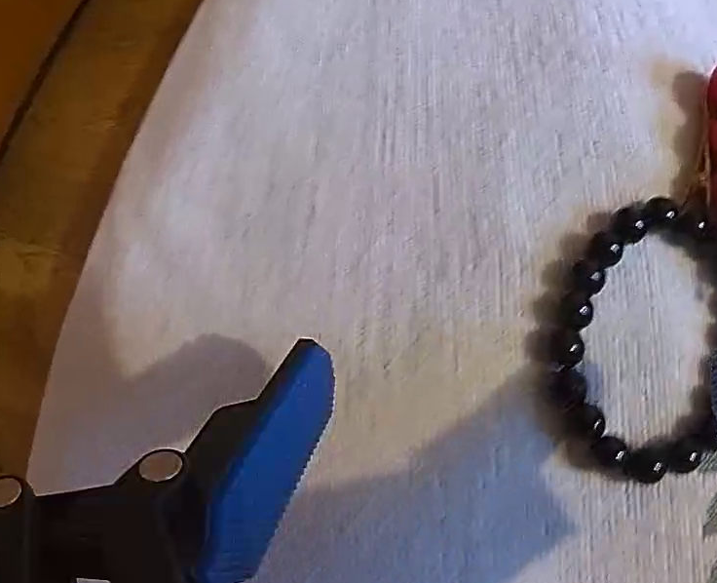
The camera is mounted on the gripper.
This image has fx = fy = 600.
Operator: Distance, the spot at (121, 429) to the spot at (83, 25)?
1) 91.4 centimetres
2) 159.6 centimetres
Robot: 1
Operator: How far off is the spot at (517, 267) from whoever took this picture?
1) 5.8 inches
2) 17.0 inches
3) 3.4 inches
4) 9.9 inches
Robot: 1
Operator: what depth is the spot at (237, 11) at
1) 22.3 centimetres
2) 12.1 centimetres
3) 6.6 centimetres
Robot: 1
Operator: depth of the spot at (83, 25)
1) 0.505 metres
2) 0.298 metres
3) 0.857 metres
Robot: 3
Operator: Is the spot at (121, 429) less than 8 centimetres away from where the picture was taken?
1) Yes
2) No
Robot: 2
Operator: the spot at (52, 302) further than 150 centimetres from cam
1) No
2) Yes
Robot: 1
